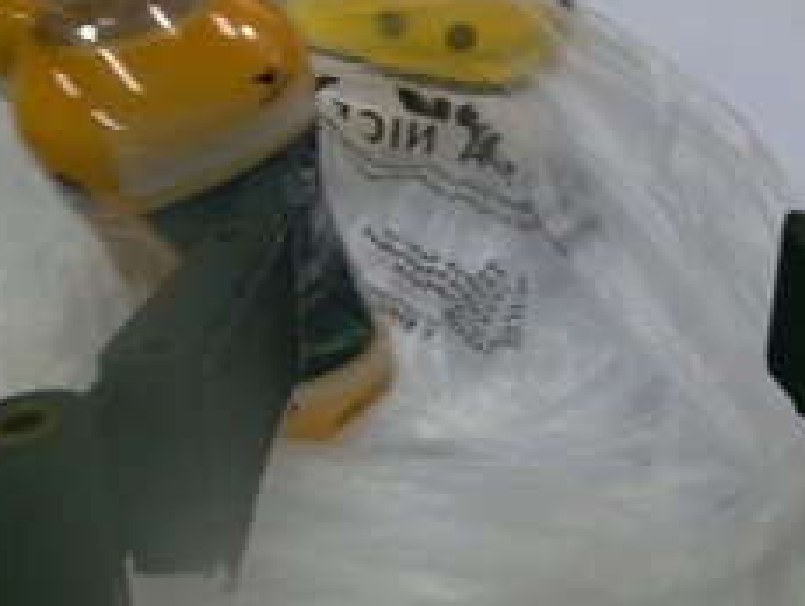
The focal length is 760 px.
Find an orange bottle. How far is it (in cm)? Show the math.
Location: (162, 99)
Edges: (77, 207), (297, 39)
Size in the image = √((297 - 77)² + (207 - 39)²) = 277 px
Actual size ≈ 5.5 cm
Distance = focal length · actual size / size in the image = 760 · 5.5 / 277 = 15.1 cm
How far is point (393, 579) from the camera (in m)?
0.191
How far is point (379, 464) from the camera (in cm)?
20.7
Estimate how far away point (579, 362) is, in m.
0.228
